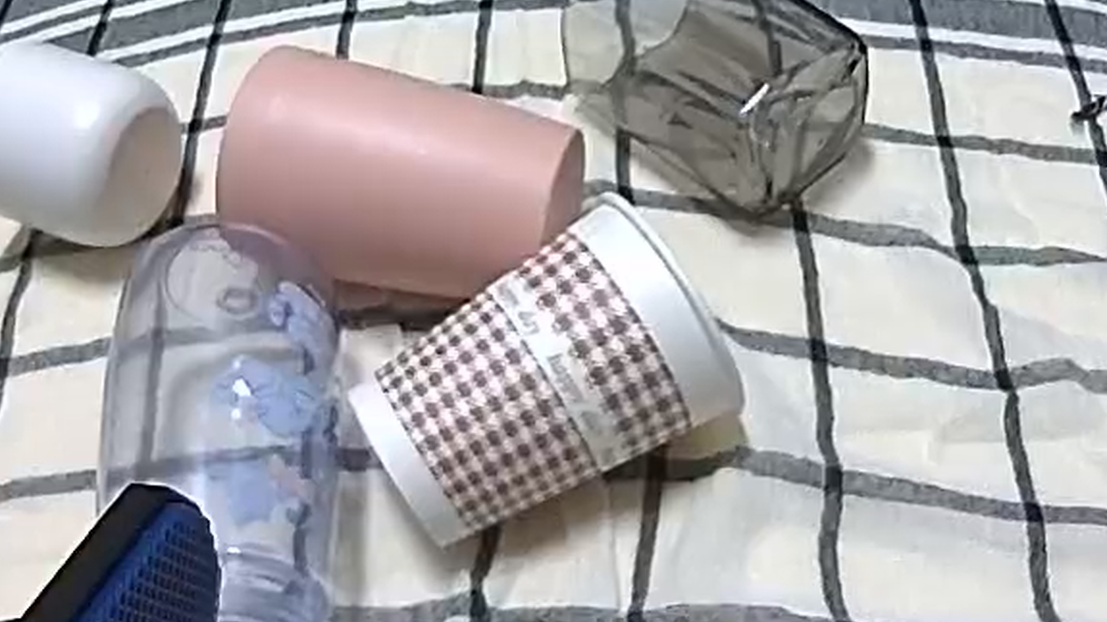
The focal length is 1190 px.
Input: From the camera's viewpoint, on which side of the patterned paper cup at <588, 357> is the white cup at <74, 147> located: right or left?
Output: Left.
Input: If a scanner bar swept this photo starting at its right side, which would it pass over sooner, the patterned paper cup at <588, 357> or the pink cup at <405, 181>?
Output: The patterned paper cup.
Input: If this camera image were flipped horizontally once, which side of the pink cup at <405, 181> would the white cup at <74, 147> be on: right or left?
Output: Right.
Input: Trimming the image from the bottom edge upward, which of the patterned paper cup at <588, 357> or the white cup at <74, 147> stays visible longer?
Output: The white cup.
